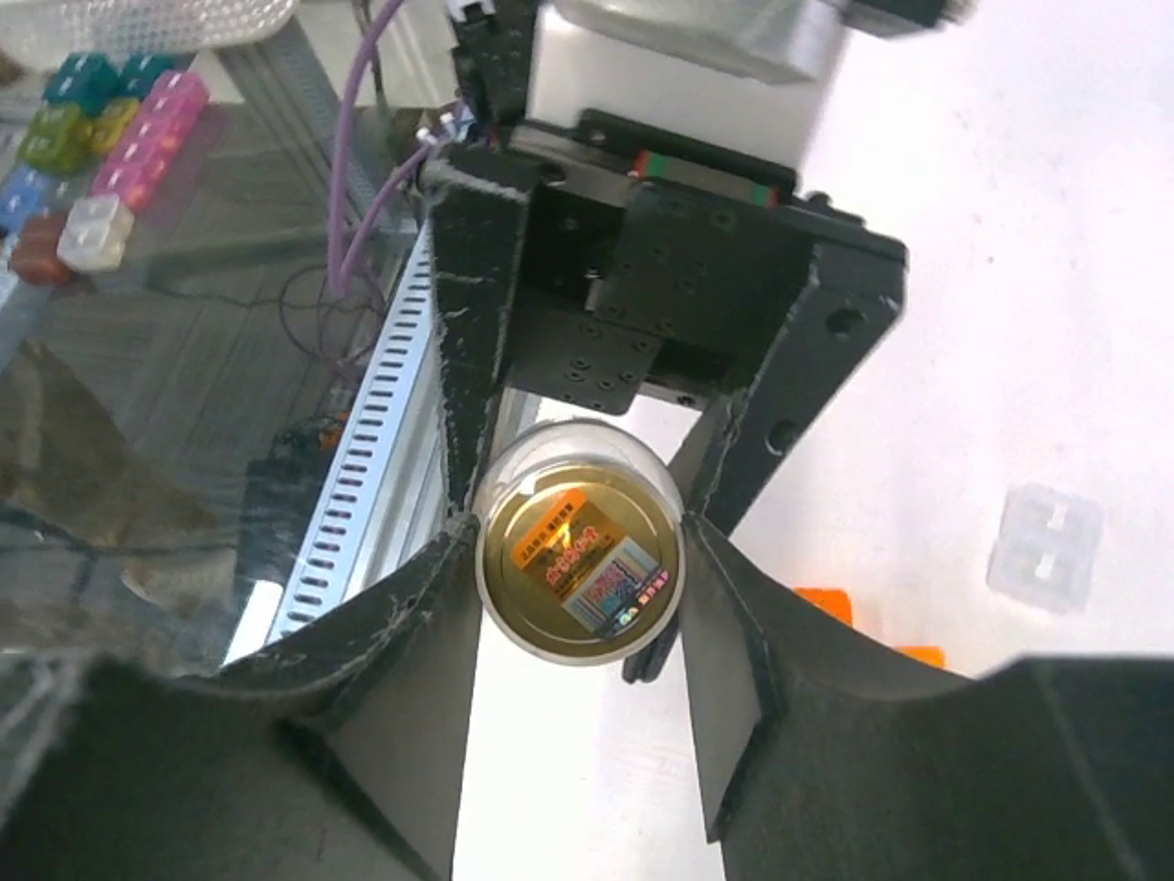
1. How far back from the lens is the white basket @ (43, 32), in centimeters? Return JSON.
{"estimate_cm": 63.1}
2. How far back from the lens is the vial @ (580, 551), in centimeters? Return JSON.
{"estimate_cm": 13.6}
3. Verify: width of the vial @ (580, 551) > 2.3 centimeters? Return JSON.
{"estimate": true}
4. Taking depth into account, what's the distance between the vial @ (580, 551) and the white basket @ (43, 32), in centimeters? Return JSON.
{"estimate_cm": 79.3}
